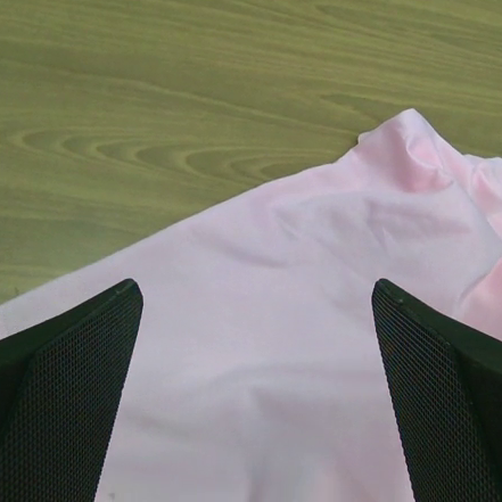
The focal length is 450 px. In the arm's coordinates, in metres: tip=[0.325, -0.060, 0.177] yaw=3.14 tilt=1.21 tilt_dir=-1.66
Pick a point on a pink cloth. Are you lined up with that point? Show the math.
Pink cloth: at (255, 402)
Spot straight below the gripper: (207, 337)
Offset right in the image ≈ 0.034 m
Offset up in the image ≈ -0.042 m
Image right, in the arm's axes = (cos(yaw), sin(yaw)) = (cos(3.14), sin(3.14)) = (-1.000, 0.002)
Image up, in the arm's axes = (-sin(yaw), cos(yaw)) = (-0.002, -1.000)
Move = offset right × image right + offset up × image up = 0.034 × (-1.000, 0.002) + (-0.042) × (-0.002, -1.000) = (-0.034, 0.042) m
Goal = tip + move = (0.325, -0.060) + (-0.034, 0.042) = (0.291, -0.018) m
Distance to move = √((-0.034)² + 0.042²) = 0.054 m
Lined up (within 0.02 m)? 0.054 ≥ 0.02, so no
